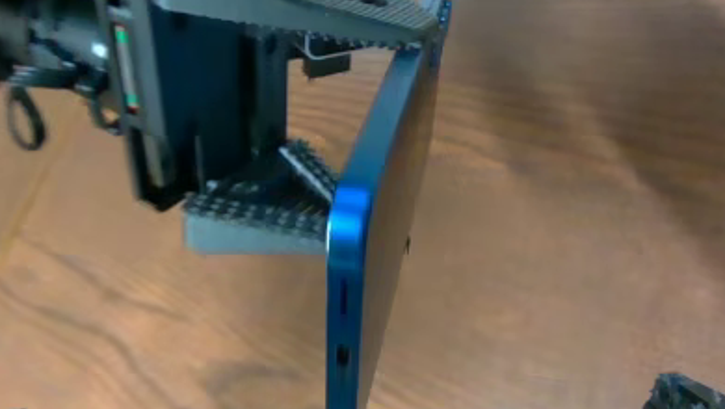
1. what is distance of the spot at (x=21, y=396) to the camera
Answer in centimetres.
62 centimetres
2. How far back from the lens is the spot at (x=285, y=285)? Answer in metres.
0.48 metres
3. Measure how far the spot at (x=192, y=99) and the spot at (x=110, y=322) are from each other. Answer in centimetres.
45 centimetres
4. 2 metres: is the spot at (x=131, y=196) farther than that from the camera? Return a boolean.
False
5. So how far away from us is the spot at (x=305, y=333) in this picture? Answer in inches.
17 inches
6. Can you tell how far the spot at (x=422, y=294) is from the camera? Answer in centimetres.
41 centimetres
